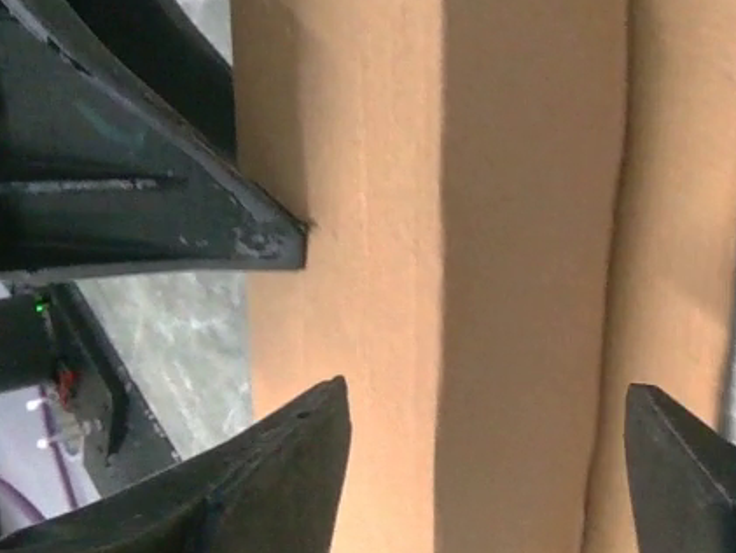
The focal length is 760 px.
Q: please estimate depth for pixel x=413, y=396
(in centimetres)
A: around 18.0 cm
Q: what is distance of pixel x=264, y=501 to the camera
(in centimetres)
A: around 10.1 cm
Q: Depth comparison between pixel x=111, y=349 and pixel x=586, y=517: which is farther?
A: pixel x=111, y=349
Q: How far away does pixel x=259, y=161 sit from the point where this was shot? (in centimetres)
A: around 22.5 cm
